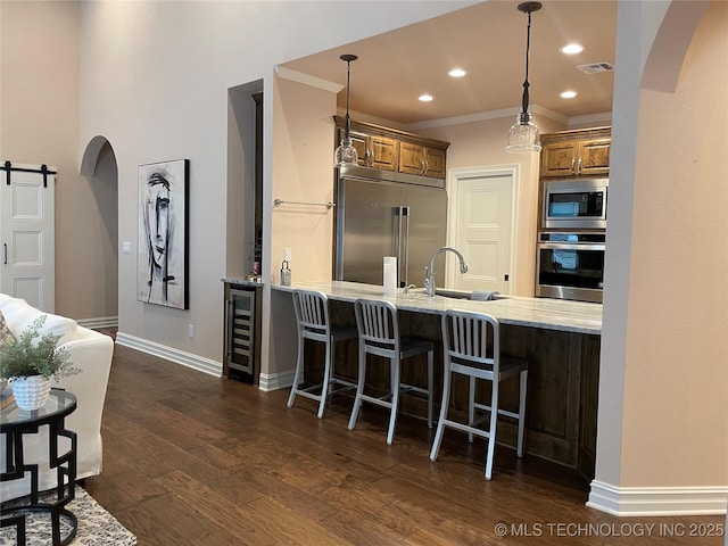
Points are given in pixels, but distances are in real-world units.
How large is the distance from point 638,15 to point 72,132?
6.62 meters

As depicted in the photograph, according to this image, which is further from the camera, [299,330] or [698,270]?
[299,330]

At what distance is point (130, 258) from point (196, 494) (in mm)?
4106

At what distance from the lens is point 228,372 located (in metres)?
5.09

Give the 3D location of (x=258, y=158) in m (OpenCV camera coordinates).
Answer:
(-0.99, -1.07, 5.28)

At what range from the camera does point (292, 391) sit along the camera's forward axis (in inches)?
168

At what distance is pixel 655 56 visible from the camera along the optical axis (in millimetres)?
2469

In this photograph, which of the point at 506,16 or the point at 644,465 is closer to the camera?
the point at 644,465

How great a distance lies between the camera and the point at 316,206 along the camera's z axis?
499cm

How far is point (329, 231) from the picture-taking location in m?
5.12

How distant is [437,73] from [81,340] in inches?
130

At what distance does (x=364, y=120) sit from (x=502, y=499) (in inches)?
179

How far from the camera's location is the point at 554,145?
5664mm

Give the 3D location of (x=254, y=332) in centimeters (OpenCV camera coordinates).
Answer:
(-94, 51, 483)

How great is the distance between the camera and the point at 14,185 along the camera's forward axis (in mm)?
6574

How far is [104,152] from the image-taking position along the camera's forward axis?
7.28 metres

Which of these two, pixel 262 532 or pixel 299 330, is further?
pixel 299 330

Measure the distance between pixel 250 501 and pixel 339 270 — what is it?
2816 mm

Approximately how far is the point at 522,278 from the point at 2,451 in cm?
476

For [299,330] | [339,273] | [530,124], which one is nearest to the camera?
[530,124]

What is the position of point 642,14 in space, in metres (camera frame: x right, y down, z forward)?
(1.23, -1.15, 2.50)

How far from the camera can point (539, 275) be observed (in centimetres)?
584

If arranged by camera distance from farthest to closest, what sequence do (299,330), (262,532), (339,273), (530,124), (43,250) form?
(43,250) → (339,273) → (299,330) → (530,124) → (262,532)
